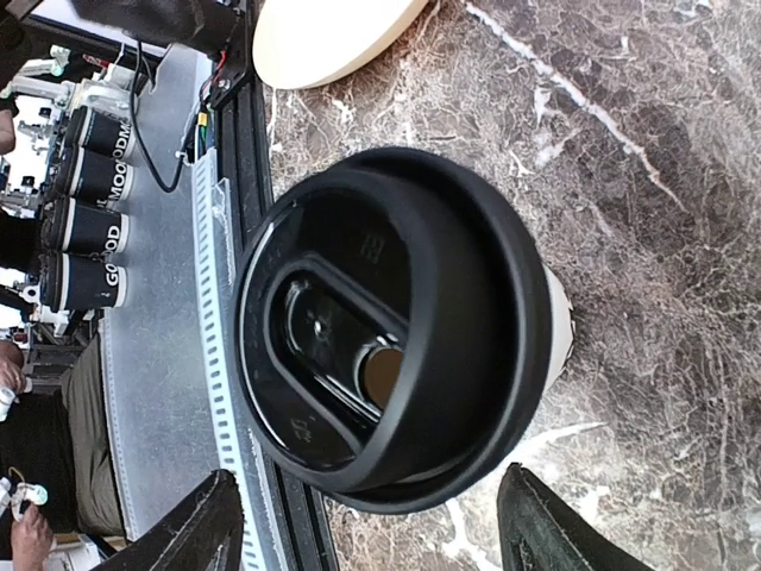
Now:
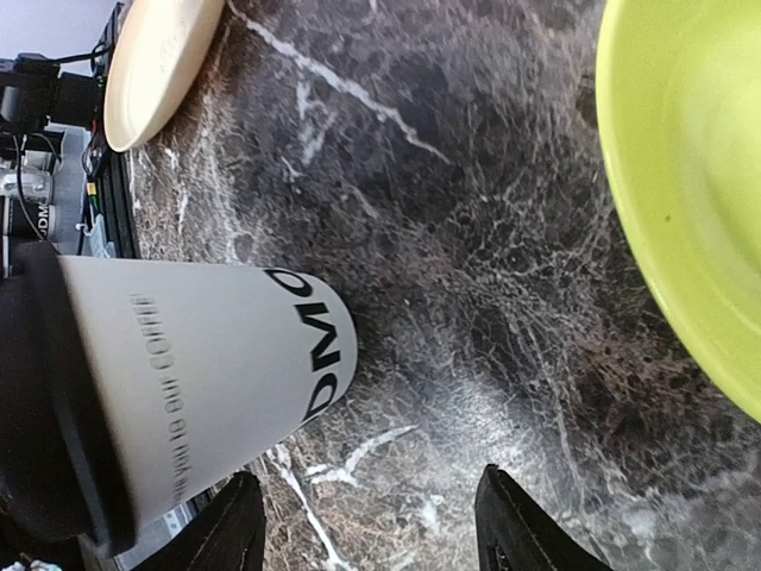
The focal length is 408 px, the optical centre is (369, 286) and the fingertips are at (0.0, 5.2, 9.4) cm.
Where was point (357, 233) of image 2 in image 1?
[587, 244]
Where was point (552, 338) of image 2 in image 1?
[734, 367]
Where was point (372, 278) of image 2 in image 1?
[596, 288]
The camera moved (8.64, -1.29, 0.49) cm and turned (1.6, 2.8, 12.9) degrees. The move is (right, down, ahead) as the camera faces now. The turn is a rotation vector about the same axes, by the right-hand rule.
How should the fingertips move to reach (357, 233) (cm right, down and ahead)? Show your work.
In image 1: (587, 244)
Lens distortion: too large to triangulate
Estimated depth ≈ 16.0 cm
Right of the camera = (x − centre x) × depth ÷ focal length = (357 − 369) × 16.0 ÷ 408 = -0.5 cm
Down from the camera = (y − centre y) × depth ÷ focal length = (233 − 286) × 16.0 ÷ 408 = -2.1 cm
From the fingertips = (right, down, depth) − fingertips = (-0.5, -2.1, 16.0) − (0.0, 5.2, 9.4) = (-0.5, -7.3, 6.6) cm
If I closed now, would that point be between the fingertips? no
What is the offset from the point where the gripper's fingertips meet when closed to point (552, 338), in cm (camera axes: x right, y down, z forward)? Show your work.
In image 1: (734, 367)
Lens distortion: too large to triangulate
Estimated depth ≈ 11.5 cm
Right of the camera ≈ 5.6 cm
Down from the camera ≈ 1.6 cm
From the fingertips = (right, down, depth) − fingertips = (5.6, 1.6, 11.5) − (0.0, 5.2, 9.4) = (5.6, -3.6, 2.1) cm
If I closed now, would that point be between the fingertips? no
